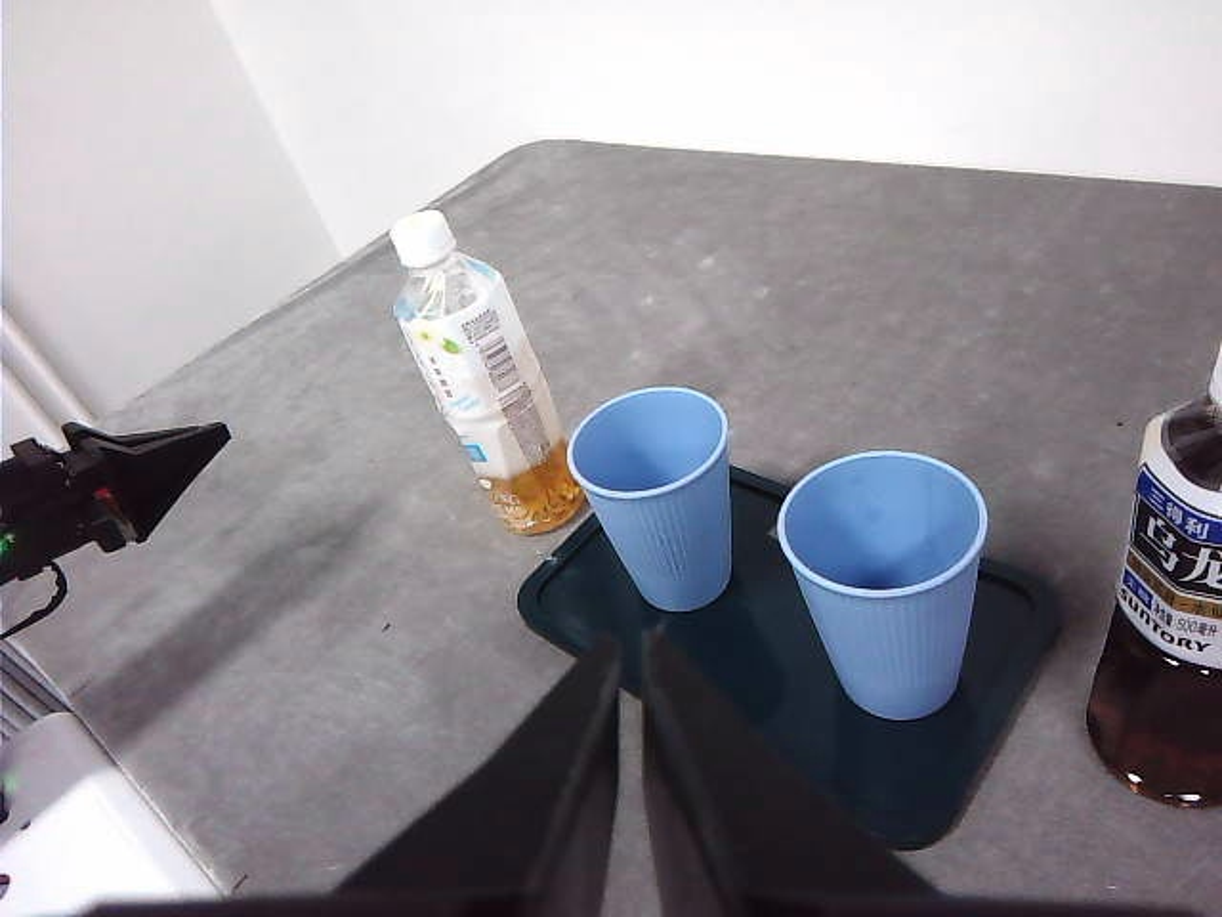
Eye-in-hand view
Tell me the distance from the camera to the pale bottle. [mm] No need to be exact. Approx. 467 mm.
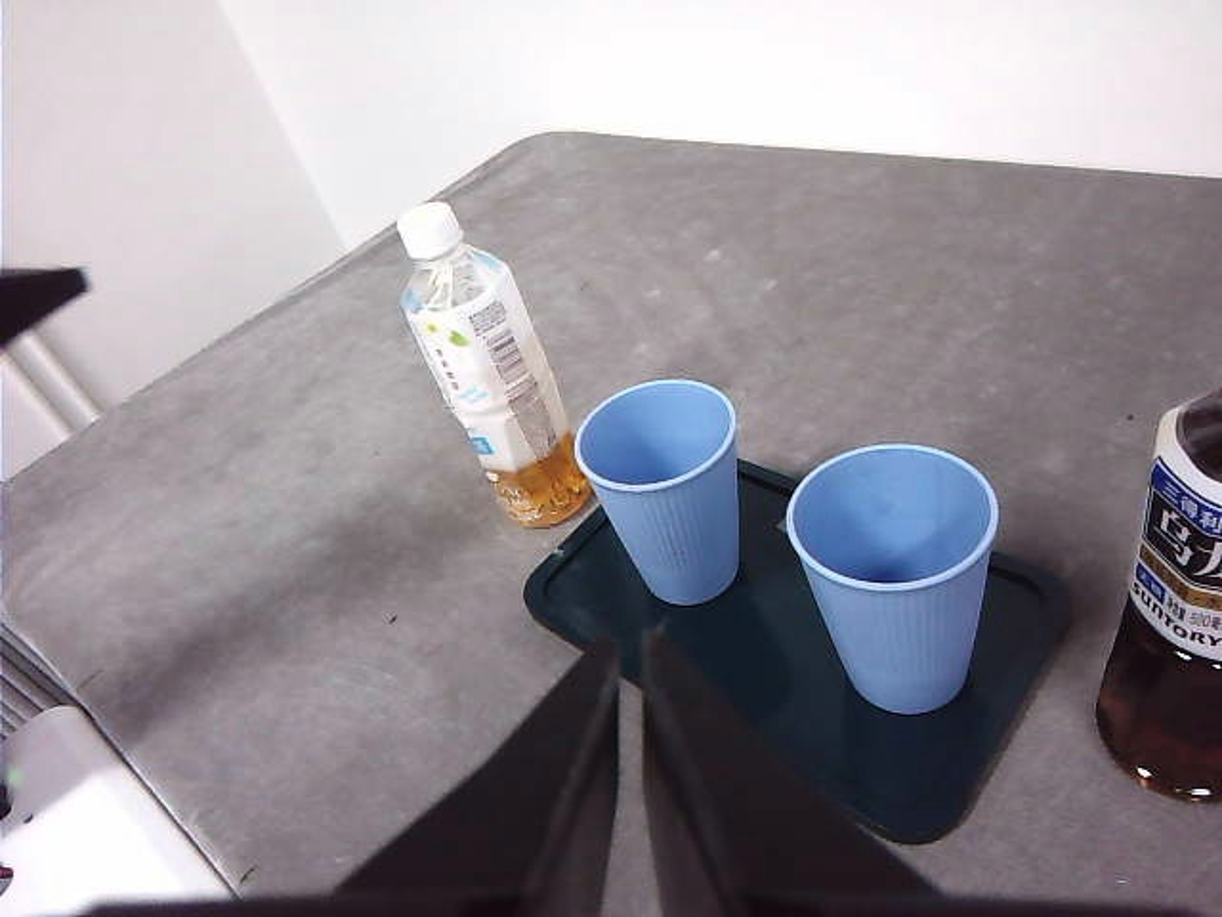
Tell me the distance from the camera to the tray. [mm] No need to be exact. Approx. 378 mm.
